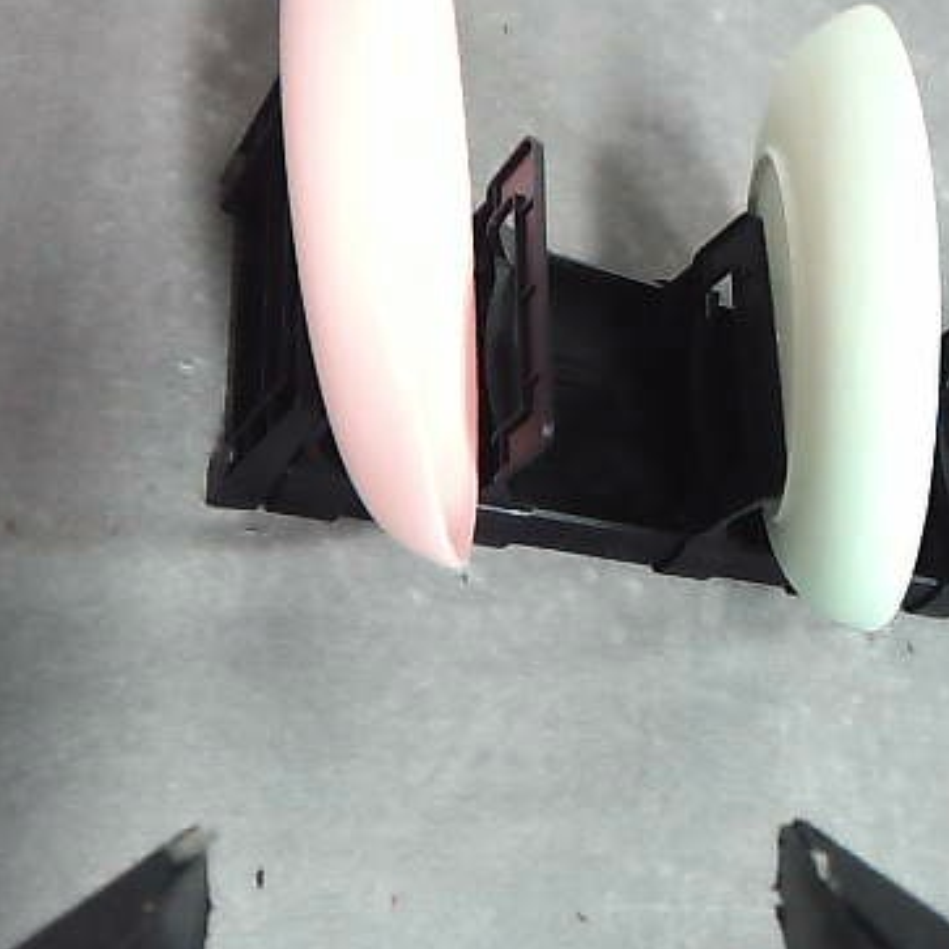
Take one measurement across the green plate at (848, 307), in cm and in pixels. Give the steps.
Physical size ≈ 18.3 cm
Edges: (833, 18), (865, 629)
Apparent size = √((865 − 833)² + (629 − 18)²) = 612 px
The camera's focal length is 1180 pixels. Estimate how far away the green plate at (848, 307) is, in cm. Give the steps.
Distance = focal length × physical size ÷ apparent size = 1180 × 18.3 ÷ 612 = 35.3 cm
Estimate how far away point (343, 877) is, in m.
0.358
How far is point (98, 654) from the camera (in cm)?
34.1
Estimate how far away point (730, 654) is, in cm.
45.6
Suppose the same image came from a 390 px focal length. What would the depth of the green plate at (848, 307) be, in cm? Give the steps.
Distance = focal length × physical size ÷ apparent size = 390 × 18.3 ÷ 612 = 11.7 cm
